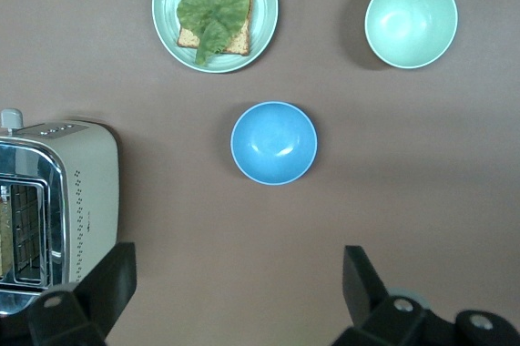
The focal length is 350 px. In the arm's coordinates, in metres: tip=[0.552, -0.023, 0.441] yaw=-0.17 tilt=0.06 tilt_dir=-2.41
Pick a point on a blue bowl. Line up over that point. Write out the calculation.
Blue bowl: at (274, 134)
Going straight down, the gripper lands at: (266, 133)
Offset right in the image ≈ 0.015 m
Offset up in the image ≈ -0.003 m
Image right, in the arm's axes = (cos(yaw), sin(yaw)) = (cos(-0.17), sin(-0.17)) = (0.986, -0.169)
Image up, in the arm's axes = (-sin(yaw), cos(yaw)) = (0.169, 0.986)
Move = offset right × image right + offset up × image up = 0.015 × (0.986, -0.169) + (-0.003) × (0.169, 0.986) = (0.014, -0.005) m
New position = tip + move = (0.552, -0.023) + (0.014, -0.005) = (0.566, -0.028) m
Distance to move = √(0.014² + (-0.005)²) = 0.015 m
Lined up already (within 0.02 m)? 0.015 < 0.02, so yes
